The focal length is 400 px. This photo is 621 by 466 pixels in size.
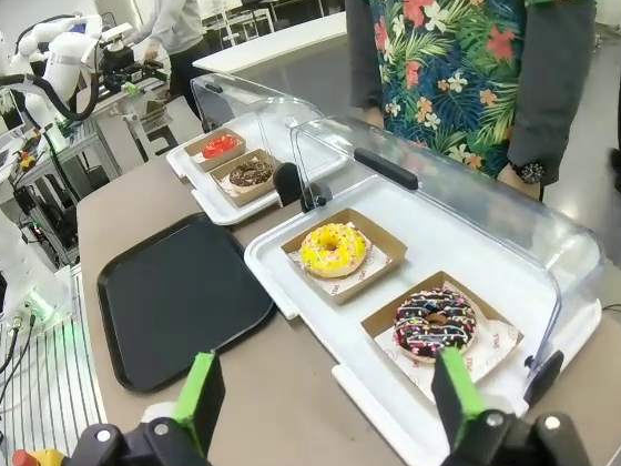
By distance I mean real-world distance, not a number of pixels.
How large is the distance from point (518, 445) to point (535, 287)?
17.54 inches

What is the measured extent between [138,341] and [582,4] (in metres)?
0.79

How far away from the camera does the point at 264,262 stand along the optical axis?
611 millimetres

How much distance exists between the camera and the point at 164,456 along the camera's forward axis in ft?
0.27

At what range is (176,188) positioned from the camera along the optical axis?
909 millimetres

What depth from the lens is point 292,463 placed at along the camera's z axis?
37.0 cm

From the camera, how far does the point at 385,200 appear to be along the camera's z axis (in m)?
0.67

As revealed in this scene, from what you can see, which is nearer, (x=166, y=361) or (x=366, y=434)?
(x=366, y=434)

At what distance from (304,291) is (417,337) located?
191 mm

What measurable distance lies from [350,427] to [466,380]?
0.33m

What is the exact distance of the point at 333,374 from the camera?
1.382ft

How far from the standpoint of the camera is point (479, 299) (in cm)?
43.3

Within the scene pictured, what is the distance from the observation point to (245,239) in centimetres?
68.6

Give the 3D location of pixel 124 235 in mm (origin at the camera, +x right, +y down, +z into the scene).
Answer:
(-404, 6, 808)

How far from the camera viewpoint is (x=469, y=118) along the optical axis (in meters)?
0.60

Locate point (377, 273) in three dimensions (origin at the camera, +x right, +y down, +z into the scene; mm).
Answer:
(88, 53, 520)

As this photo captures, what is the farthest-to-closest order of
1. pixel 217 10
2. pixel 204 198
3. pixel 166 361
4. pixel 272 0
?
1. pixel 272 0
2. pixel 217 10
3. pixel 204 198
4. pixel 166 361

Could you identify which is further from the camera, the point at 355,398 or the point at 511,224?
the point at 355,398

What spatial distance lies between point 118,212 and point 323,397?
0.71 m

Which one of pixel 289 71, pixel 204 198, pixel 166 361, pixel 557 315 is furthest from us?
pixel 289 71

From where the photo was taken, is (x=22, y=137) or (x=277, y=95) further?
(x=22, y=137)

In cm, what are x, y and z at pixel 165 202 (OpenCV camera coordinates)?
(-32.9, -7.0, 86.8)

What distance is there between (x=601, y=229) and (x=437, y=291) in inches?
61.13
